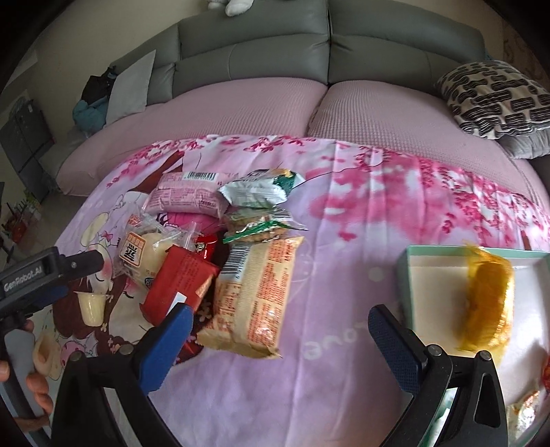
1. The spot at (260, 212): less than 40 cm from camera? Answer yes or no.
yes
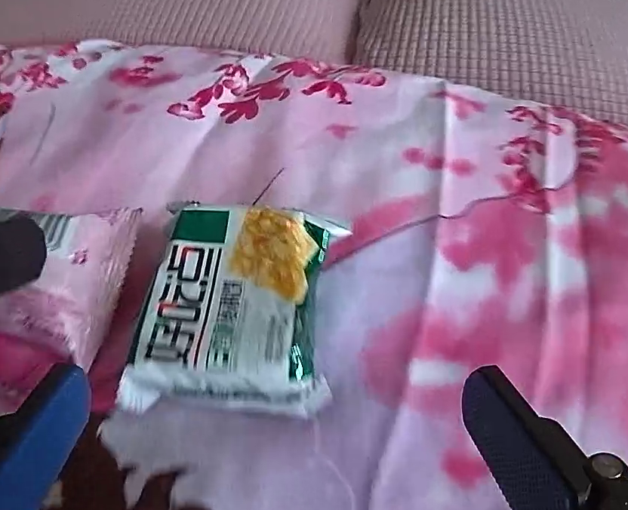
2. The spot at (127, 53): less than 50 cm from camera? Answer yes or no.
yes
